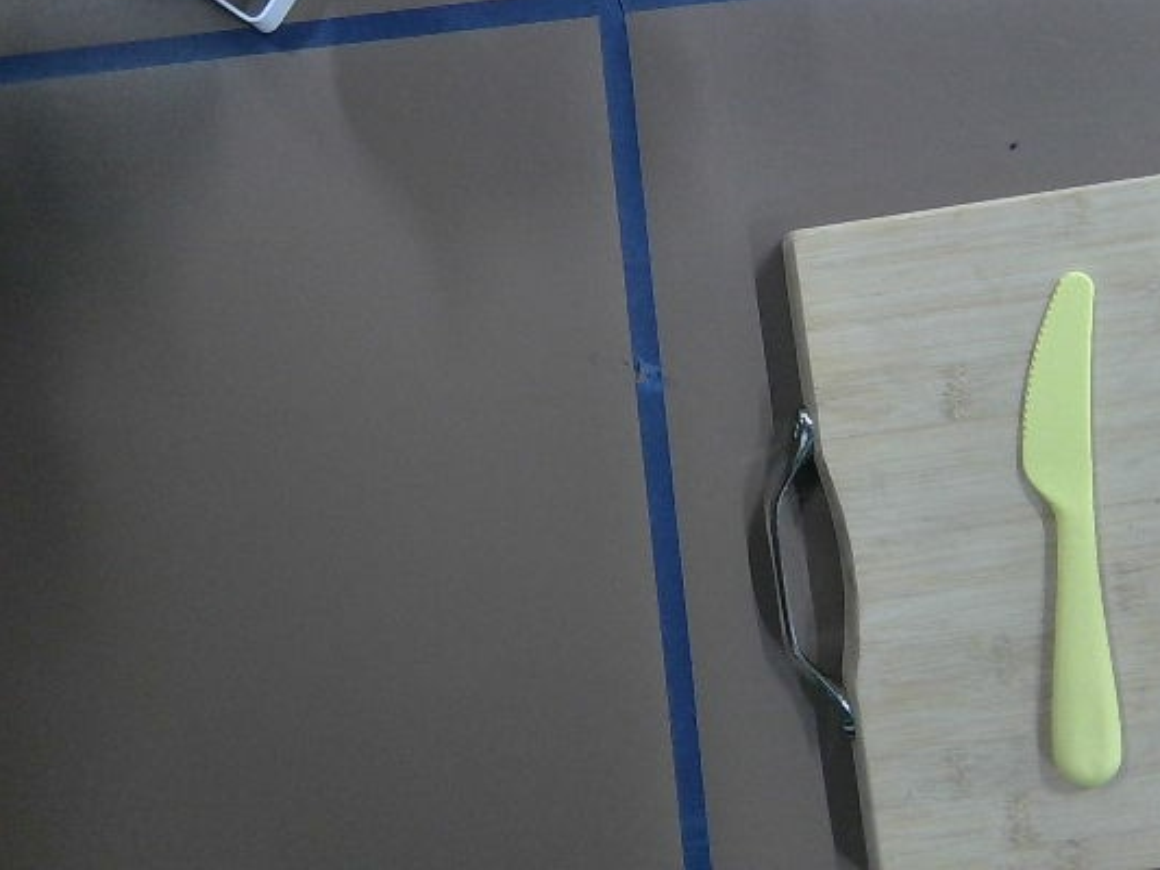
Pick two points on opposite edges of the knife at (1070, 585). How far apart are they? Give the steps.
Real span ≈ 17.1 cm
Edge pixels: (1053, 295), (1082, 786)
Span in pixels = √((1082 - 1053)² + (786 - 295)²) = 492 px
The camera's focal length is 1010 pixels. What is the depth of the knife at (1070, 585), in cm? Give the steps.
Depth = focal length · real span / span in pixels = 1010 · 17.1 / 492 = 35.1 cm
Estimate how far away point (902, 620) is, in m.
0.353
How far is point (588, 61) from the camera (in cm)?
36.3
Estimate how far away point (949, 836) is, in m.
0.355
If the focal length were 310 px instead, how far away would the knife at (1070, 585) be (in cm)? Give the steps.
Depth = focal length · real span / span in pixels = 310 · 17.1 / 492 = 10.8 cm
